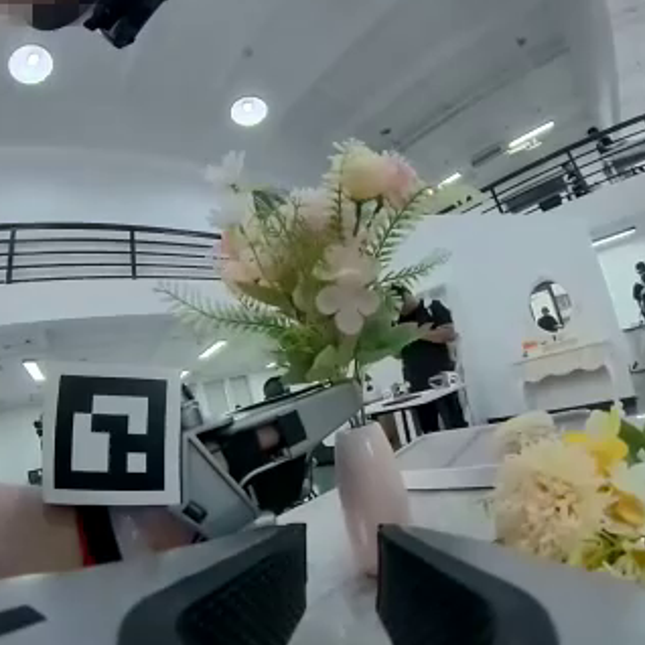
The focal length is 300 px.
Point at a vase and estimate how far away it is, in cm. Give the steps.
Location: (368, 493)
Edges: (340, 508), (407, 491)
Size in the image = sqrt((407 - 340)^2 + (508 - 491)^2) = 69 px
True size ≈ 5.5 cm
Distance = focal length * true size / size in the image = 300 * 5.5 / 69 = 23.9 cm
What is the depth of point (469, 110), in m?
4.743
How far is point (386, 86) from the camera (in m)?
4.094
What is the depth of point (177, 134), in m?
3.667
